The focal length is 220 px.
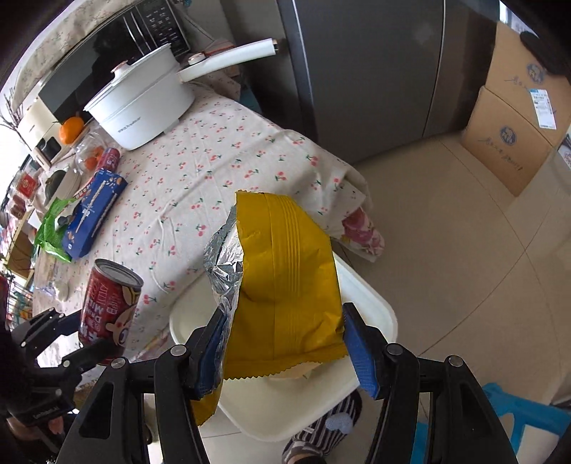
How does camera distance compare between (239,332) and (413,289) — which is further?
(413,289)

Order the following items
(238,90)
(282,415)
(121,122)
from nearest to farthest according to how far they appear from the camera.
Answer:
(282,415) < (121,122) < (238,90)

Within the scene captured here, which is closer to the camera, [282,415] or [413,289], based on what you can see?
[282,415]

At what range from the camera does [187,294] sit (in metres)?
0.26

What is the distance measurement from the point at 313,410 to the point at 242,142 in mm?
353

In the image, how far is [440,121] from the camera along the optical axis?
0.53 metres

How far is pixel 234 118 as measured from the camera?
12.64 inches

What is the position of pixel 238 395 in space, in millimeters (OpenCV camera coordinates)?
(-60, 178, 225)

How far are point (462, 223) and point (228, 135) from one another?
0.64 metres

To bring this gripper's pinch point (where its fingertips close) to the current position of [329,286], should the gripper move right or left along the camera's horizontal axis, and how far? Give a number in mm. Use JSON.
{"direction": "right", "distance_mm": 19}

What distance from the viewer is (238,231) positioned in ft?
0.31

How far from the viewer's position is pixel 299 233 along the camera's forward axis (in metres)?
0.10

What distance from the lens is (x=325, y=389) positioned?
20.6cm

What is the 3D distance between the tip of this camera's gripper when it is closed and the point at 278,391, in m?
0.16

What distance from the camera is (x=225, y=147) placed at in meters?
0.29

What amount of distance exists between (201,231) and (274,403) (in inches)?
8.66

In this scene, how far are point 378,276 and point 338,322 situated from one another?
422 mm

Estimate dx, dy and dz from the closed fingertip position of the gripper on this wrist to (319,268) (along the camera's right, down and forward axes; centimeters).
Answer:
(1.4, -2.8, -2.7)

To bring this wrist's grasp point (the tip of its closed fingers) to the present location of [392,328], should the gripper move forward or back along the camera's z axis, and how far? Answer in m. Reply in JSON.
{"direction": "forward", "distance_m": 0.075}

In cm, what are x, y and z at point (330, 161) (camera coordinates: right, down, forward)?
(5.4, -11.1, 25.5)

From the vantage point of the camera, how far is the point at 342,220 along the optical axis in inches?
13.28

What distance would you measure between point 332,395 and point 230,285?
0.18 metres

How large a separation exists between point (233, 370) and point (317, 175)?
0.22 m

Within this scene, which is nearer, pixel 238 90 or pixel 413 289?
pixel 413 289

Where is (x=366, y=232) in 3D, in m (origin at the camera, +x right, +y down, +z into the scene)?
(0.144, -0.033, 0.378)

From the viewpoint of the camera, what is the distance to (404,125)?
0.49 meters

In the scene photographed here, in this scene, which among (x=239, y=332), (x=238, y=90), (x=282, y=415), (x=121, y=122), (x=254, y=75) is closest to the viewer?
(x=239, y=332)
